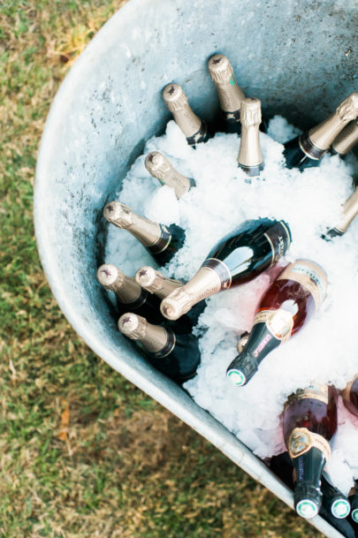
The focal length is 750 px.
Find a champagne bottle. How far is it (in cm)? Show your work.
Position in the image: (309, 442)
Opposite edges: (306, 516), (313, 385)
Apparent size = √((313 - 306)² + (516 - 385)²) = 131 px
Actual size ≈ 20.1 cm
Distance = focal length × actual size / apparent size = 750 × 20.1 / 131 = 115.1 cm
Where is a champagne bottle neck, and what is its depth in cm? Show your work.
Position in the image: (261, 344)
Opposite edges: (232, 382), (285, 310)
Apparent size = √((285 - 232)² + (382 - 310)²) = 89 px
Actual size ≈ 14.1 cm
Distance = focal length × actual size / apparent size = 750 × 14.1 / 89 = 118.8 cm
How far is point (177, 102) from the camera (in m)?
1.204
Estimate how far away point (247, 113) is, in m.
1.167
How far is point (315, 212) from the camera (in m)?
1.271
